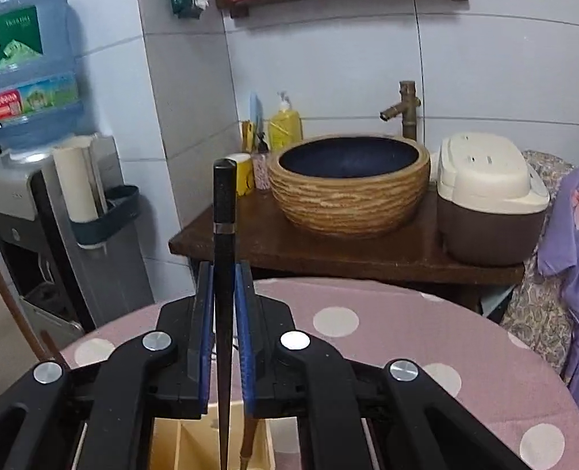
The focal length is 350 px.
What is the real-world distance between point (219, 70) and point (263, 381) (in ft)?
3.44

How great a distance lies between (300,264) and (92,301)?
1.756 ft

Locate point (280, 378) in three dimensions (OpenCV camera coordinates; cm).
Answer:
(-0.1, 3.3, 7.6)

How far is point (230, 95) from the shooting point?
103.4cm

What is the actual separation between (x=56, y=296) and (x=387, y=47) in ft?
3.90

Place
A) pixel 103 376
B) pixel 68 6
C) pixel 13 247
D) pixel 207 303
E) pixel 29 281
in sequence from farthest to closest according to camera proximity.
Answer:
pixel 29 281 → pixel 13 247 → pixel 68 6 → pixel 207 303 → pixel 103 376

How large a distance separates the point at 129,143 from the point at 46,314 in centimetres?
53.3

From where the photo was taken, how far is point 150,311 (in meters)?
0.58

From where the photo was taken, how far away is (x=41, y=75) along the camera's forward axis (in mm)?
572

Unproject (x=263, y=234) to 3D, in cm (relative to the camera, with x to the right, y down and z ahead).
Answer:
(-6.0, -0.1, 81.1)

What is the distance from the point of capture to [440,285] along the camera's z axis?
0.65 m

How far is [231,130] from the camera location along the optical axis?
3.482 feet

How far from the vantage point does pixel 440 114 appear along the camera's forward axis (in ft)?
3.02

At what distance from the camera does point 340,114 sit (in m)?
1.00

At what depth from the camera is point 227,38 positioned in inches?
38.29

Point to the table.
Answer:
[424,363]

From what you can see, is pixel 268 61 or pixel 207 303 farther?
pixel 268 61

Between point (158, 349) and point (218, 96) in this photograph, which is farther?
point (218, 96)
